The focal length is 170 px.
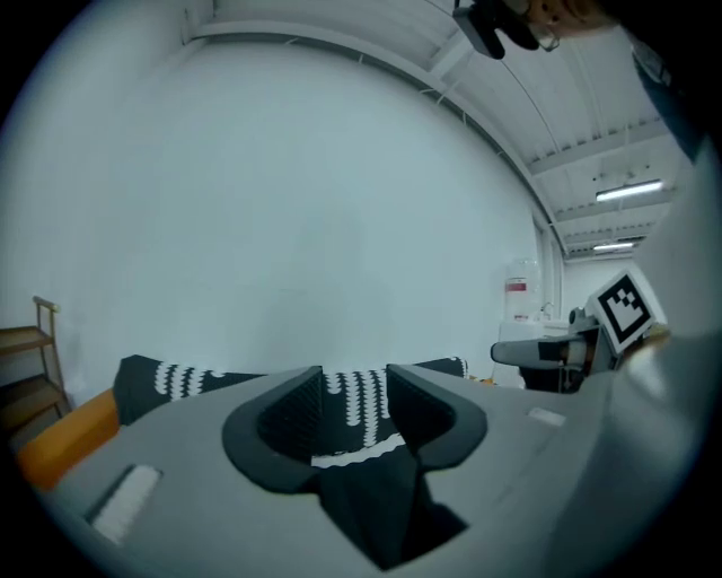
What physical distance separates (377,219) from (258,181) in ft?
1.649

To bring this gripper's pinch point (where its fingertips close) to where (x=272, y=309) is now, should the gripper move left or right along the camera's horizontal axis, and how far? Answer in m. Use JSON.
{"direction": "left", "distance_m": 0.296}

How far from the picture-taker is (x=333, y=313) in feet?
2.021

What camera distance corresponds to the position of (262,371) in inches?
19.79

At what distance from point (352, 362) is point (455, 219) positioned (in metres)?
0.990

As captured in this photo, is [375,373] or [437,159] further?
[437,159]

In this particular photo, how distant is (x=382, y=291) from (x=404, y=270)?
150 millimetres

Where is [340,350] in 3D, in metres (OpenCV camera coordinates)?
(-0.067, 0.241, 0.616)

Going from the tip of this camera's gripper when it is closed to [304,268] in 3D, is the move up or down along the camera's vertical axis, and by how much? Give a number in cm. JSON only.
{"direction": "up", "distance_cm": 11.9}

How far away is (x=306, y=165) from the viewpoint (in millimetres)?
597

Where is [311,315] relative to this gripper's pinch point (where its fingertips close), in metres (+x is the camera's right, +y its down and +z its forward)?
(-0.171, 0.049, 0.476)

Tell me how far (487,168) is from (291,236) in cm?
193.3

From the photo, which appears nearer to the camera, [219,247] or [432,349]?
[219,247]

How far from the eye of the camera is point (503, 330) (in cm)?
107.0

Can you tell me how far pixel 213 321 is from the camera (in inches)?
17.94

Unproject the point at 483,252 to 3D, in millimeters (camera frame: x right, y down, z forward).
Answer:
(890, -244, 1036)

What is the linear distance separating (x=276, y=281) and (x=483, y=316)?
1.248 meters

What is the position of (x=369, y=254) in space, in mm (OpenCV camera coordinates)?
(47, -131, 686)

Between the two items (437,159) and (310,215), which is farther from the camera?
(437,159)

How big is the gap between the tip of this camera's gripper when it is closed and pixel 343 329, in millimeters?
531

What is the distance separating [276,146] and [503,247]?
68.92 inches

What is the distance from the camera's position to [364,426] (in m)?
0.519

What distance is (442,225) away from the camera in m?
0.874

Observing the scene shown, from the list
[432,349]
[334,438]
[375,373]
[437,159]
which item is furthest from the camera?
[437,159]

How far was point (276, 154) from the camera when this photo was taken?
55.0cm

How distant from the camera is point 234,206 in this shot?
0.493 meters

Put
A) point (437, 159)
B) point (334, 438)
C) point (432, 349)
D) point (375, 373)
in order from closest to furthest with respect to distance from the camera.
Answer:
point (334, 438) → point (375, 373) → point (432, 349) → point (437, 159)
